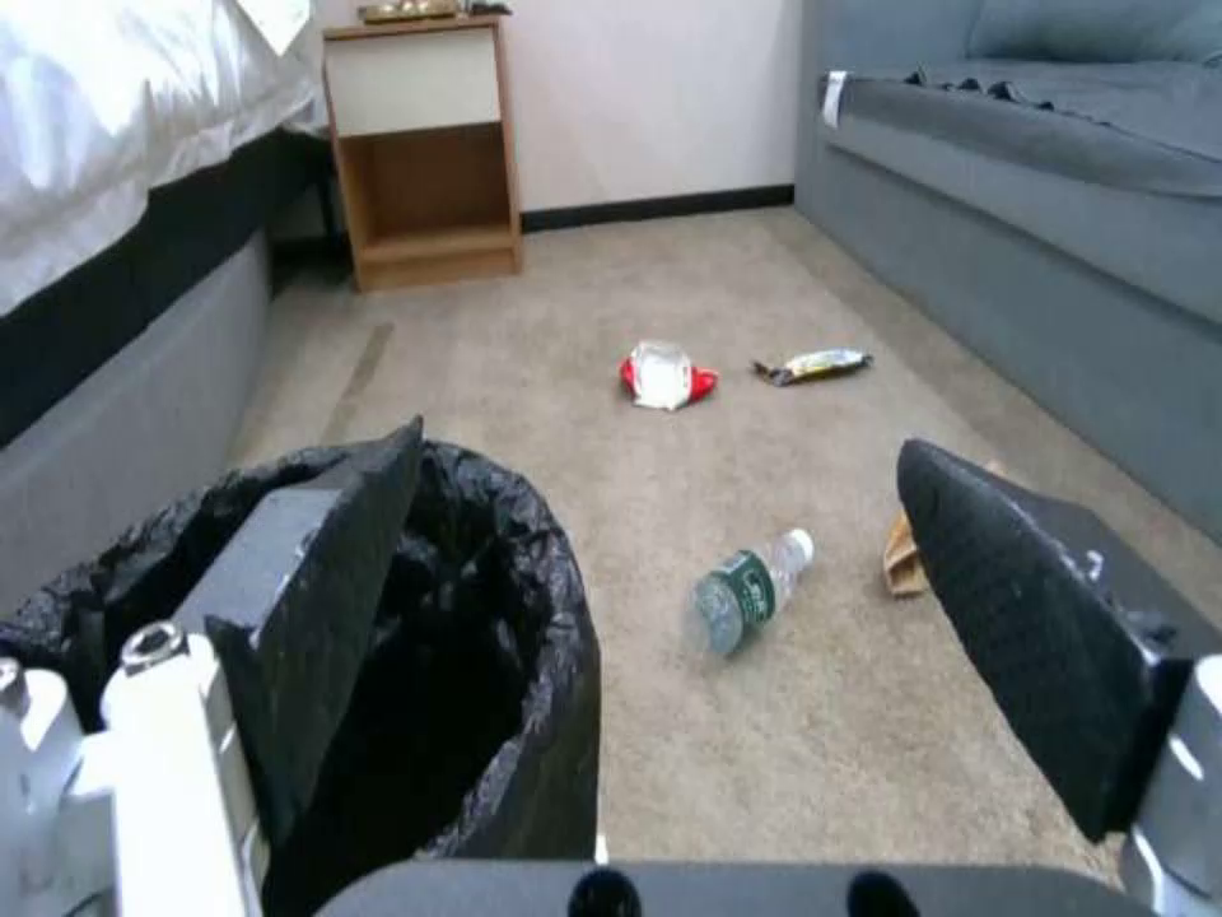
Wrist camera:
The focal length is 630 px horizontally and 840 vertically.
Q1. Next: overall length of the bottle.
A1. About 15.6 centimeters

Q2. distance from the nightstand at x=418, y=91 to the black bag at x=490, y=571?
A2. About 126.0 centimeters

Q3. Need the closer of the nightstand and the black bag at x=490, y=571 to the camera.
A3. The black bag

